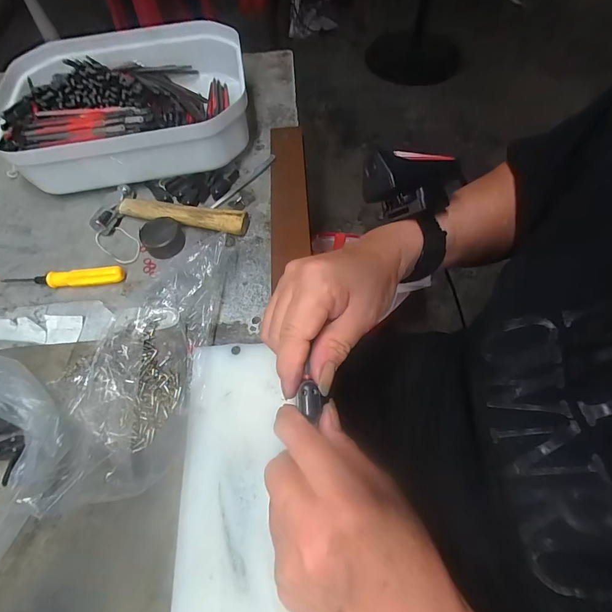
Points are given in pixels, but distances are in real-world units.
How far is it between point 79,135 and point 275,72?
0.956 feet

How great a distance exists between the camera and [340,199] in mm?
1339

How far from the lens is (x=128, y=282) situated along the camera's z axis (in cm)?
34.3

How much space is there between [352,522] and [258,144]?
41.0cm

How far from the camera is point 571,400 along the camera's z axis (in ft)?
0.548

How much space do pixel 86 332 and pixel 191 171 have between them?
202 millimetres

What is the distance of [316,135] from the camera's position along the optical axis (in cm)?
149.2

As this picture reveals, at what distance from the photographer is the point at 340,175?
149.8cm

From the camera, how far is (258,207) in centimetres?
38.4

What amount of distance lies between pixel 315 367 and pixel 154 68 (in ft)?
1.591

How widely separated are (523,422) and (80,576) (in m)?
0.284

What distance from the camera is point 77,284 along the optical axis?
1.105 feet

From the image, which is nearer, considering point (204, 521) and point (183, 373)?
point (204, 521)

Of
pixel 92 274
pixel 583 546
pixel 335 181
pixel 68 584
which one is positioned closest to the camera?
pixel 583 546

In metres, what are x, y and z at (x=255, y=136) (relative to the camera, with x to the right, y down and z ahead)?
(-0.063, -0.208, 0.437)

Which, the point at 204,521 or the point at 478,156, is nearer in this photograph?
the point at 204,521

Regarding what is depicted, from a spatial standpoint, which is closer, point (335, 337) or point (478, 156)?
point (335, 337)

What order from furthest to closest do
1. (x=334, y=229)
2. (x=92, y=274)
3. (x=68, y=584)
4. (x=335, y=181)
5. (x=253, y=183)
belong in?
(x=335, y=181) → (x=334, y=229) → (x=253, y=183) → (x=92, y=274) → (x=68, y=584)

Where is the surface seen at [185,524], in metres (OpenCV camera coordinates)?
(-0.079, 0.142, 0.234)

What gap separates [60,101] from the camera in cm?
39.1

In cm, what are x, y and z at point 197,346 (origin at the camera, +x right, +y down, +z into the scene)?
(-8.9, 3.3, 29.2)

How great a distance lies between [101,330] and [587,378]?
34.2 cm

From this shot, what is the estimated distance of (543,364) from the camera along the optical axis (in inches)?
7.21
